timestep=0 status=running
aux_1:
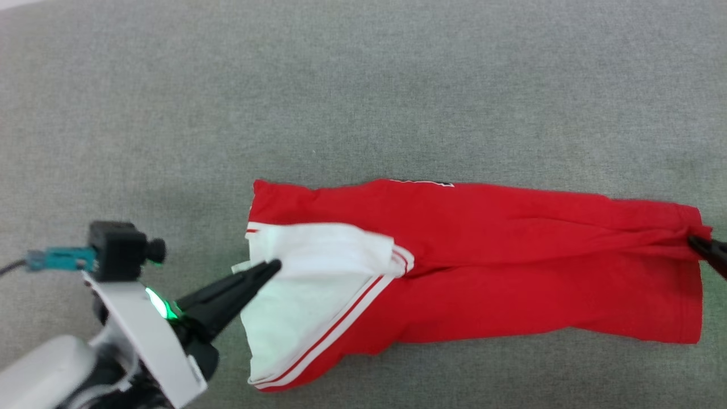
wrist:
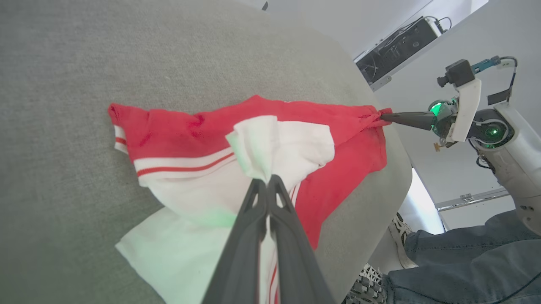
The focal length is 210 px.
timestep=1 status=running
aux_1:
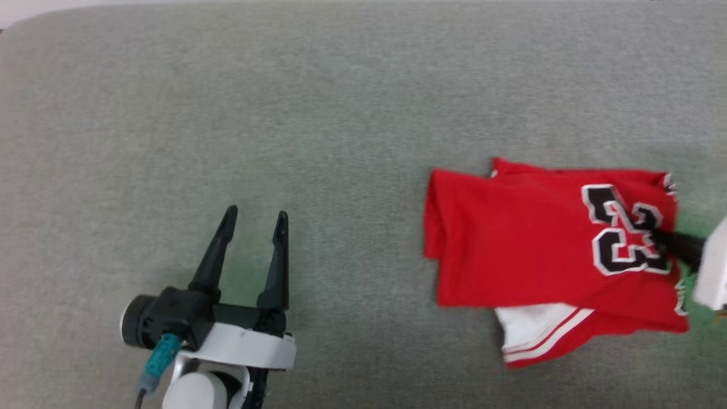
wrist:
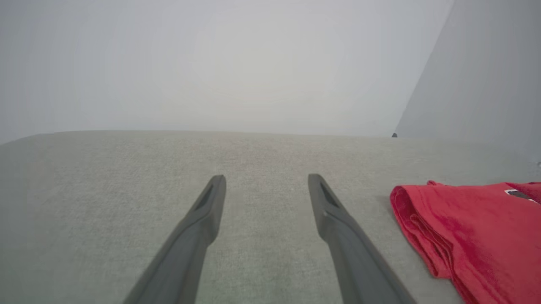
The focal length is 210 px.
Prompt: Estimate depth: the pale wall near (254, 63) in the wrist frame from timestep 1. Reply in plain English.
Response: The pale wall near (254, 63) in the wrist frame from timestep 1 sits about 515 mm away.

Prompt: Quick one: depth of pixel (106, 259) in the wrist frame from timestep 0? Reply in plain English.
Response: The depth is 127 mm.

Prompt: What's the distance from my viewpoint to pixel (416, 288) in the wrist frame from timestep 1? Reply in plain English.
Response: Estimated at 160 mm.

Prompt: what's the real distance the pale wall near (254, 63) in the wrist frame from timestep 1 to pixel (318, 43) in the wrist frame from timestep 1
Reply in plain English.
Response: Roughly 168 mm.

